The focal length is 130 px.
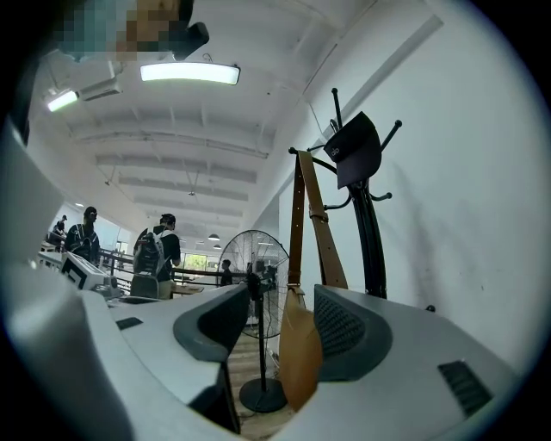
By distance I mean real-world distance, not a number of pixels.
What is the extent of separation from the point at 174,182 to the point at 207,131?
89.49 inches

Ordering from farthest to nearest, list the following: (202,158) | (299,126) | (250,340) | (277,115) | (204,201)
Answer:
(204,201), (202,158), (277,115), (250,340), (299,126)

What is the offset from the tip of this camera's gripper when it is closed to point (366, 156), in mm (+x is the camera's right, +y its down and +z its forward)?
(196, -191, 123)

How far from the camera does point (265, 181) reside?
2.640 metres

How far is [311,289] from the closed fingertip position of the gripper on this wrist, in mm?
917

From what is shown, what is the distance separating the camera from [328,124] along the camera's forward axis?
88.8 centimetres

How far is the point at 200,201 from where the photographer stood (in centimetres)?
408.6

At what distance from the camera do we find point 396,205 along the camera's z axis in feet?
1.453

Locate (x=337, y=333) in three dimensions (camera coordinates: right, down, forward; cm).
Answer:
(4.5, 8.6, 7.6)

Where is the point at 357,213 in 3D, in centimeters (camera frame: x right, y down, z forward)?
(22.2, -2.2, 32.7)

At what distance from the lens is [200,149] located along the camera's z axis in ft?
8.322

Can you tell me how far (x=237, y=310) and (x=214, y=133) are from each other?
9.827 ft

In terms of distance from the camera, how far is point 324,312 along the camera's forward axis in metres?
0.096

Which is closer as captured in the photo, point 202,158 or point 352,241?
point 352,241

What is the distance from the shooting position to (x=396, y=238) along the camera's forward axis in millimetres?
427

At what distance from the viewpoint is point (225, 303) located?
7.3 cm

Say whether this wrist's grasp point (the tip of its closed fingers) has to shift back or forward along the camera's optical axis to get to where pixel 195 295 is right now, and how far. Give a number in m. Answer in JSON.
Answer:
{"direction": "back", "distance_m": 0.036}

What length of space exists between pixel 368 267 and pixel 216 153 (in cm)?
343.6

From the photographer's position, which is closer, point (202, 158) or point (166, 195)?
point (202, 158)

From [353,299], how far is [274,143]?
2900mm

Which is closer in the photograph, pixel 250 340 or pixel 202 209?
pixel 250 340

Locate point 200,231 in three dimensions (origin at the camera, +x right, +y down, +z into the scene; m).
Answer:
(-3.051, 0.401, 4.682)

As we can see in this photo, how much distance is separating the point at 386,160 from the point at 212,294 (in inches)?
31.05

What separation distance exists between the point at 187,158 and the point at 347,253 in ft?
12.635

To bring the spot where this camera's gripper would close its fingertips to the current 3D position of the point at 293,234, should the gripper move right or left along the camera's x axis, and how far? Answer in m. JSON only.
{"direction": "right", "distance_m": 0.050}

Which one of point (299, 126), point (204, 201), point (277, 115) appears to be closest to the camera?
point (299, 126)

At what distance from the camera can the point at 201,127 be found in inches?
79.03
